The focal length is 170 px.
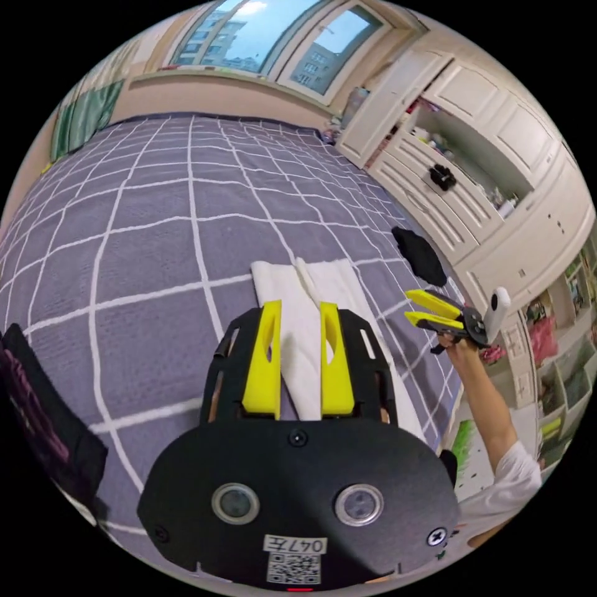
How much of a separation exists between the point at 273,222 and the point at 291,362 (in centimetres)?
38.3

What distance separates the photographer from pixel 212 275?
11.90 inches

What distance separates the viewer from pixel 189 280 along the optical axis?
0.28 meters

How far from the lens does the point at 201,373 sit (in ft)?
0.72

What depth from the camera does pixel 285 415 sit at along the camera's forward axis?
247 mm

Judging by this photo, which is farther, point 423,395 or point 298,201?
point 298,201

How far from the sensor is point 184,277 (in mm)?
272

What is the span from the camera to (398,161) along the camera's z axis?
102.6 centimetres

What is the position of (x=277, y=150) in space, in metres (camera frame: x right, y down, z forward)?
(-0.135, -0.925, 0.820)

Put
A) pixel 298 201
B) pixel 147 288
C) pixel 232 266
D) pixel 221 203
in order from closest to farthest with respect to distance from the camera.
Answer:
pixel 147 288, pixel 232 266, pixel 221 203, pixel 298 201

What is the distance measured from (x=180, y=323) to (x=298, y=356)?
200 mm

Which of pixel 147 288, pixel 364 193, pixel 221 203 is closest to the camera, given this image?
pixel 147 288

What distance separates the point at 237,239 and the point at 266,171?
0.48 m

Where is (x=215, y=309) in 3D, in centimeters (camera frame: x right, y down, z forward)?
(-14.3, 1.1, 27.7)

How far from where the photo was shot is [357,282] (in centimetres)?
47.6

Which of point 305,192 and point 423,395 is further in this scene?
point 305,192

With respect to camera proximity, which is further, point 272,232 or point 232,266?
point 272,232

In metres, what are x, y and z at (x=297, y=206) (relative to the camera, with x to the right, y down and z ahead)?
(-0.008, -0.345, 0.569)

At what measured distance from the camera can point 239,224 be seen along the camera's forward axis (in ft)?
1.31

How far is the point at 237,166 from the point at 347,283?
2.028 ft

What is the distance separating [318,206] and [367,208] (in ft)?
1.52

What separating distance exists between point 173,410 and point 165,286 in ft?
0.65

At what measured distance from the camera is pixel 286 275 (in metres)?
0.37
